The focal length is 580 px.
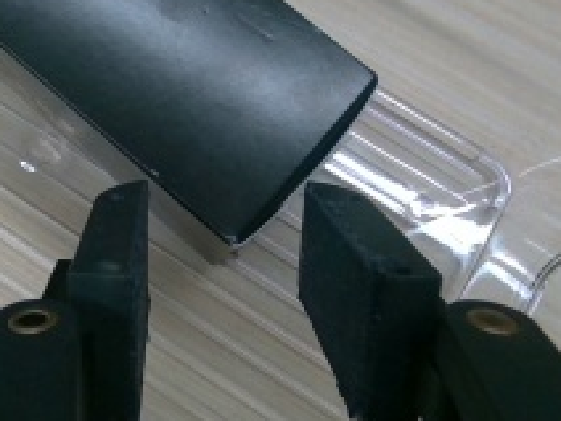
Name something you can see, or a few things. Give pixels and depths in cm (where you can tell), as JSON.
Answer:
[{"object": "long black box", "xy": [123, 22], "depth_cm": 13.4}, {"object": "clear plastic tray", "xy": [467, 157]}]

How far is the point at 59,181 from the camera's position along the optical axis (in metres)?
0.165

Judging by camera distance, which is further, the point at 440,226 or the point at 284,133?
the point at 440,226

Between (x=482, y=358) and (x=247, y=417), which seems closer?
(x=482, y=358)

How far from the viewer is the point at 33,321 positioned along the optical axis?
68mm

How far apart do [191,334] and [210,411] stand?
0.071 feet

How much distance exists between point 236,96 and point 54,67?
0.145ft

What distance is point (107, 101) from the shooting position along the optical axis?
0.130m

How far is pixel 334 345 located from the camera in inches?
3.56

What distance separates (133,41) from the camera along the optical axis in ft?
0.438

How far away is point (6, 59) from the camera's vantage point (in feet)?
0.552

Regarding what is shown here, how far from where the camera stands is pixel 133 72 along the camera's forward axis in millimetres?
132

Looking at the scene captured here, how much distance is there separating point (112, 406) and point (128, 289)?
0.016 m

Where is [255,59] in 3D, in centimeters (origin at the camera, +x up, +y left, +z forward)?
(3.6, 0.6, 13.8)

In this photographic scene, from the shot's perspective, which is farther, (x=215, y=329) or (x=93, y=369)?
(x=215, y=329)

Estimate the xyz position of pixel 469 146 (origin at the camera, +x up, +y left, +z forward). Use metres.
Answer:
(0.020, -0.059, 0.195)

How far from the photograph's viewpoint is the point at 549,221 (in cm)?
19.6

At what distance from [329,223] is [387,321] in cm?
1.9
